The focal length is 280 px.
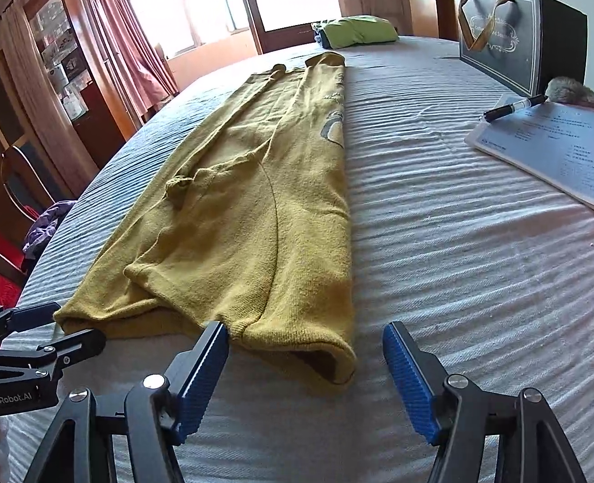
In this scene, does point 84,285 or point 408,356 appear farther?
point 84,285

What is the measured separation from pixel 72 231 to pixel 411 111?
44.7cm

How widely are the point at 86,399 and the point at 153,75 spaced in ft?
15.564

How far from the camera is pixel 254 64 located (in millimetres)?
694

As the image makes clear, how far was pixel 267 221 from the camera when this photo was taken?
0.173m

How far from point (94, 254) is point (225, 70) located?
78.2cm

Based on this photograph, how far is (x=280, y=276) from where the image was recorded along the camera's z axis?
0.440 feet

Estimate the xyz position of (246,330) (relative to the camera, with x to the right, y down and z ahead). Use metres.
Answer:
(-0.020, 0.035, 0.107)

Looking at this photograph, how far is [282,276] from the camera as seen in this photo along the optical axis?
0.133 meters

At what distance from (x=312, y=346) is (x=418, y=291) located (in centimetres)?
6.8

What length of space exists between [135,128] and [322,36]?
8.062 ft

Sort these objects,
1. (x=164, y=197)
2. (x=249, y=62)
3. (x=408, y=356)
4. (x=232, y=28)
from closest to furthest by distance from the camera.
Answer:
(x=408, y=356)
(x=164, y=197)
(x=249, y=62)
(x=232, y=28)

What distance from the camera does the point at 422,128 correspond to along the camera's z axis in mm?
244

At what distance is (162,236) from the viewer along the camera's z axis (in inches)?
7.54

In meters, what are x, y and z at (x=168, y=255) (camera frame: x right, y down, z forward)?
(-0.090, 0.009, 0.182)

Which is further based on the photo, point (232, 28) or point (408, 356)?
point (232, 28)

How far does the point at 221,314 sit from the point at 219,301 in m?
0.015

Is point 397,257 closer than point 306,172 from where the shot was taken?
Yes

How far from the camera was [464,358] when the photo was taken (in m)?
0.102

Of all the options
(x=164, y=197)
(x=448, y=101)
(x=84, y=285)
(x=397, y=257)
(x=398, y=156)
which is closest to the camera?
(x=397, y=257)

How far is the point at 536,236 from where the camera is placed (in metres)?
0.131

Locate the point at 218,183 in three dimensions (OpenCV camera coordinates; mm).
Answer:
(-62, -46, 212)

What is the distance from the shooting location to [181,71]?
3.503 meters
